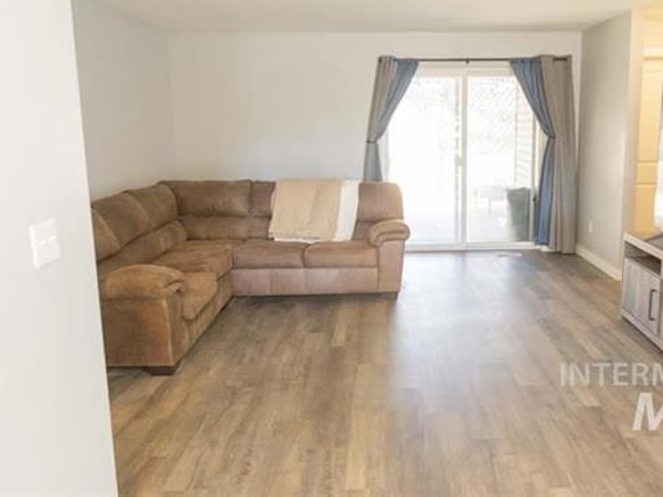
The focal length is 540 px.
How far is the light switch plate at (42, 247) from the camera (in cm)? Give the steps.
Edges: (42, 221), (47, 264)
Physical size ~ 11.9 cm
Size in the image = sqrt((47 - 42)**2 + (264 - 221)**2) = 43 px
Depth = focal length * physical size / size in the image = 540 * 11.9 / 43 = 149.4 cm
